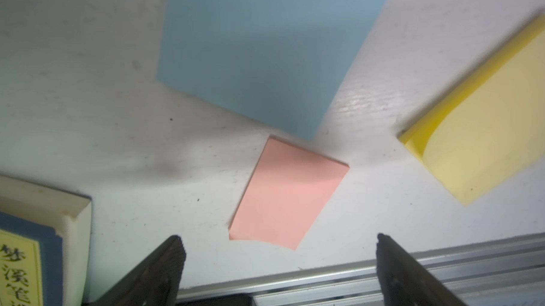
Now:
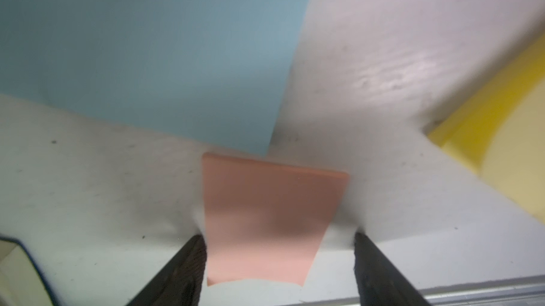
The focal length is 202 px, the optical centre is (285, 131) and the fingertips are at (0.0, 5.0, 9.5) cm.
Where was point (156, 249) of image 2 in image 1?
[203, 212]
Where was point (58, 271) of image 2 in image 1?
[106, 231]
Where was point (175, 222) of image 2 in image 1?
[226, 188]
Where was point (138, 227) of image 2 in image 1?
[199, 190]
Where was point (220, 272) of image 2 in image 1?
[239, 230]
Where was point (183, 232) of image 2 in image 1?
[229, 197]
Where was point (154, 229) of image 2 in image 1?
[209, 194]
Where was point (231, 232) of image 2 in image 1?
[261, 197]
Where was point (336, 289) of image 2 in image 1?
[328, 256]
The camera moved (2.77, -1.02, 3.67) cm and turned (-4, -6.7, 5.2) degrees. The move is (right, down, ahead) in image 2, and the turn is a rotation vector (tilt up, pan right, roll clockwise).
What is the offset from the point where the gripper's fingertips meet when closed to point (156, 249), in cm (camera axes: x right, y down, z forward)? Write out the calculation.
Same point in image 1: (203, 212)
Lens distortion: small
Corrected for the turn = (203, 212) rotated by (4, 6.7, -5.2) degrees = (238, 199)
Shift in x = 238 - 156 = 82 px
Pixels from centre = 238 - 285 = -47 px
Depth = (focal length · move right - pixels from centre · move ahead) / shift = (202 · 2.77 - (-47) · 3.67) / 82 = (559.54 - (-172.49)) / 82 = 732.03 / 82 = 8.9 cm
Right of the camera ≈ -5.7 cm
Down from the camera ≈ 4.9 cm
From the fingertips = (right, down, depth) - fingertips = (-5.7, 4.9, 8.9) - (0.0, 5.0, 9.5) = (-5.7, -0.1, -0.6) cm
Between the fingers? no
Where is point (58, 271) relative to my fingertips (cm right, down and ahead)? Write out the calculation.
Same point in image 1: (106, 231)
Lens distortion: small
Corrected for the turn = (106, 231) rotated by (4, 6.7, -5.2) degrees = (157, 219)
Shift in x = 157 - 58 = 99 px
Pixels from centre = 157 - 285 = -128 px
Depth = (focal length · move right - pixels from centre · move ahead) / shift = (202 · 2.77 - (-128) · 3.67) / 99 = (559.54 - (-469.76)) / 99 = 1029.3 / 99 = 10.4 cm
Right of the camera ≈ -11.7 cm
Down from the camera ≈ 6.8 cm
From the fingertips = (right, down, depth) - fingertips = (-11.7, 6.8, 10.4) - (0.0, 5.0, 9.5) = (-11.7, 1.8, 0.9) cm
Between the fingers? no
